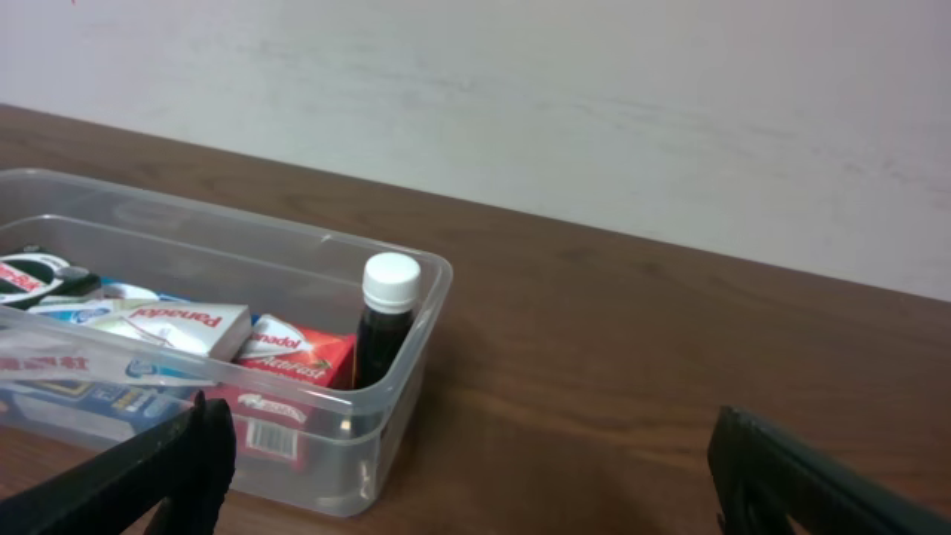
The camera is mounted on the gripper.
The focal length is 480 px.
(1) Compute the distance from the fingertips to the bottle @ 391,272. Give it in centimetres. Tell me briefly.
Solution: Close to 16.6 centimetres.
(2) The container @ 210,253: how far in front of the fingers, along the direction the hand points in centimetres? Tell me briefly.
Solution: About 23.9 centimetres.
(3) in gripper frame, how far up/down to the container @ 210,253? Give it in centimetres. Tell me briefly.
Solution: Shift 6.2 centimetres down.
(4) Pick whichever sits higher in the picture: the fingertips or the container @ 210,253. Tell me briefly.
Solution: In the picture, the container @ 210,253 appears higher than the fingertips.
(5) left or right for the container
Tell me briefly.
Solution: My answer: left.
